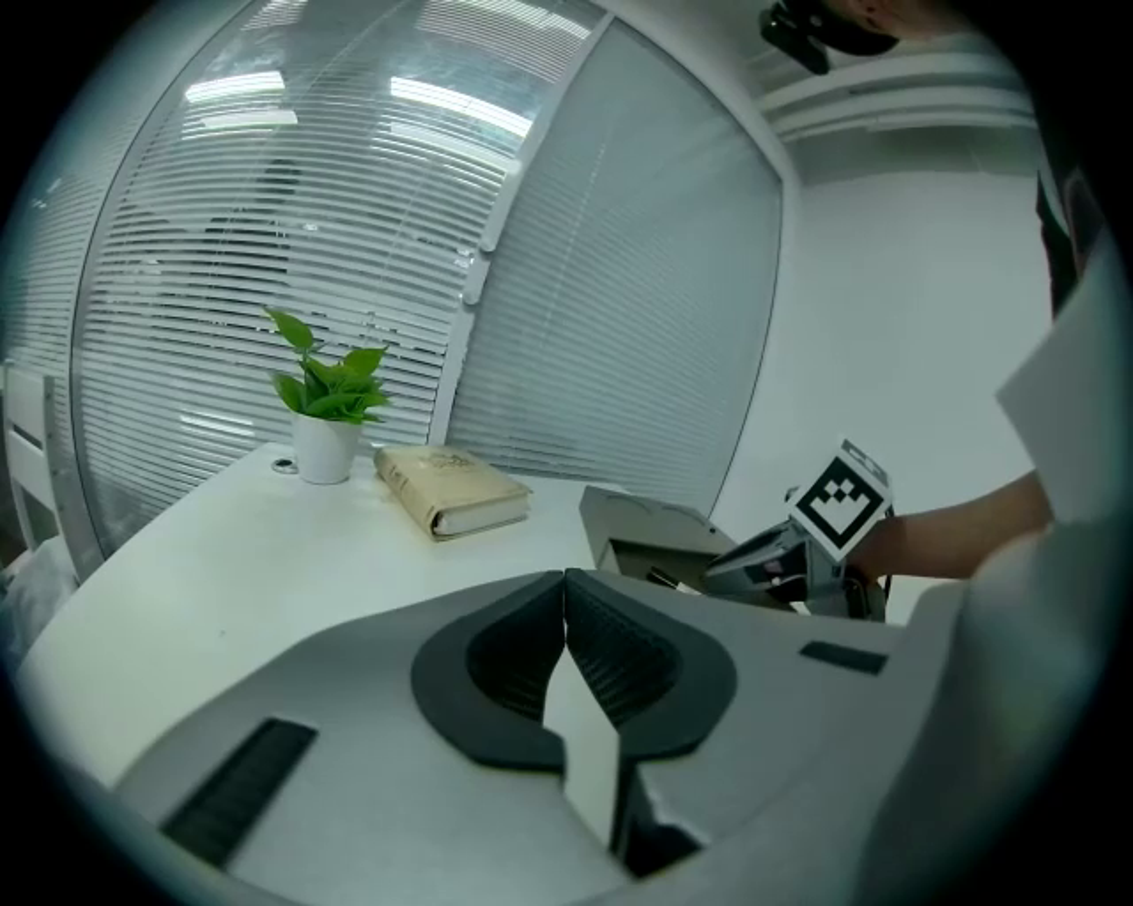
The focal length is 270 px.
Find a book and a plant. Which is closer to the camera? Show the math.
Book: at (454, 496), depth ~ 29.6 cm
Plant: at (337, 397), depth ~ 25.6 cm
Comparison: 25.6 < 29.6
Closer to the camera: plant
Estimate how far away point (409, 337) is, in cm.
41.2
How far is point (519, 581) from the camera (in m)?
0.097
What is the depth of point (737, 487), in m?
0.993
